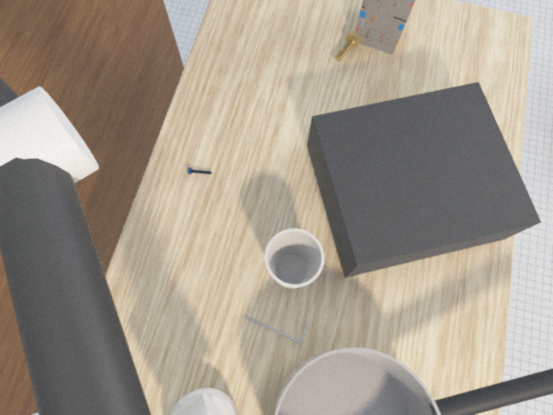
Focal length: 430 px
Q: Which is further off, the hex key seen at (279, 332) or the bolt seen at (351, 42)? Reply in plain English.
A: The bolt is further.
Q: I need to know which of pixel (96, 26) and the box seen at (416, 178) is farther from the camera. Reply in plain English.
A: It's pixel (96, 26).
Q: Guess how far the cup seen at (294, 258) is from the lens. Reply in plain English.
A: 0.564 m from the camera.
Q: Distance of the hex key seen at (279, 332) relative to pixel (128, 325)? Reply in plain English.
A: approx 0.189 m
Q: Let me know whether pixel (347, 119) is farther from the camera than 0.23 m. (Y/N)
A: Y.
